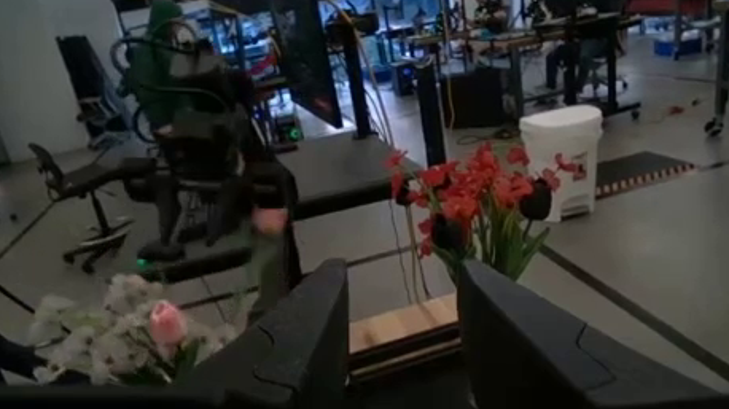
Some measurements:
Operator: depth from camera for point (x=296, y=7)
Use a full sentence.
Robot: In camera coordinates, point (x=296, y=7) has a depth of 1.24 metres.
Operator: For this image, determine the depth of point (x=438, y=220). Use a full sentence.
Robot: From the lens, point (x=438, y=220) is about 0.56 metres away.
Operator: Give an estimate of the distance between point (x=62, y=217) and point (x=530, y=74). Use a full sentence.
Robot: Measured point to point, point (x=62, y=217) and point (x=530, y=74) are 4.68 metres apart.
Operator: For this image, is the camera closer to point (x=538, y=188) or not, when compared with point (x=333, y=228)?
Robot: Yes
